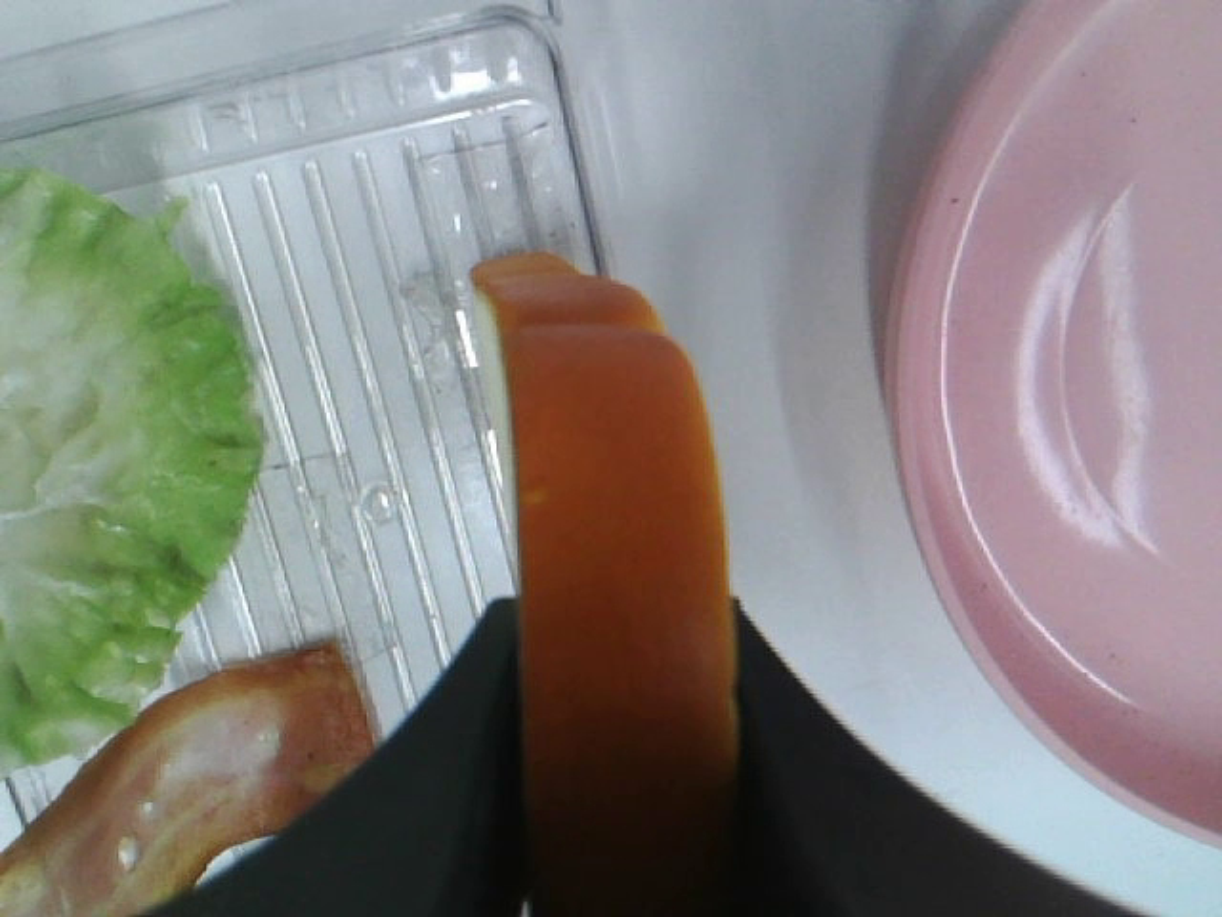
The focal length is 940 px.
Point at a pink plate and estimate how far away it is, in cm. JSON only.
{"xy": [1054, 348], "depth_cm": 20.1}
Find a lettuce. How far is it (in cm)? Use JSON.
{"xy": [128, 425], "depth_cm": 20.3}
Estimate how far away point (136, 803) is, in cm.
20.7
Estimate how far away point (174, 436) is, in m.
0.207
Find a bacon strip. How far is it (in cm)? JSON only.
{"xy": [235, 753], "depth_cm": 22.7}
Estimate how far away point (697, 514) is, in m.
0.085
